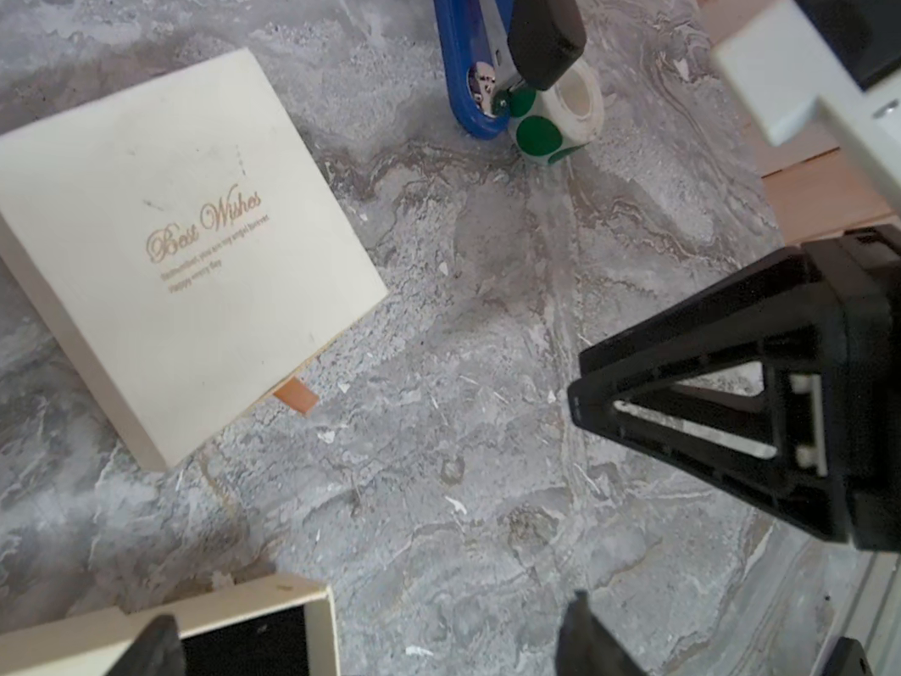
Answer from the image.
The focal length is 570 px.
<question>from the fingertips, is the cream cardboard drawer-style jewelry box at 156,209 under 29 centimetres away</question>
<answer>yep</answer>
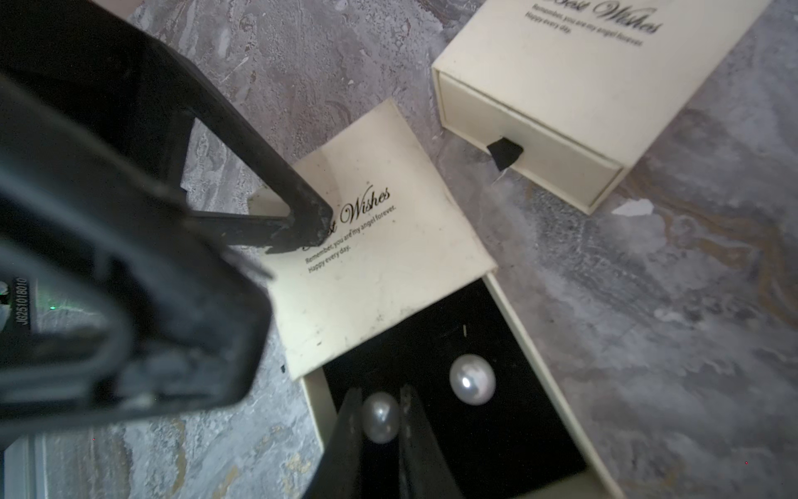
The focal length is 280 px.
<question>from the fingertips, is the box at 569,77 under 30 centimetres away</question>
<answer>yep</answer>
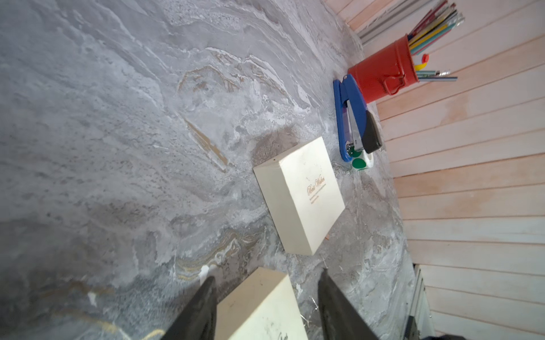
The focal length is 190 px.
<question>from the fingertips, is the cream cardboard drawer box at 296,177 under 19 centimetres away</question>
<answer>yep</answer>
